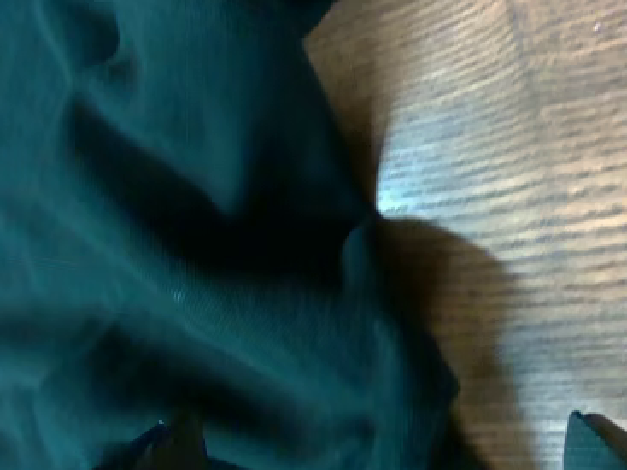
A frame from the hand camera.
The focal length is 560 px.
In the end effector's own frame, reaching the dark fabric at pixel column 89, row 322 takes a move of 109 mm left, 38 mm down and 92 mm forward.
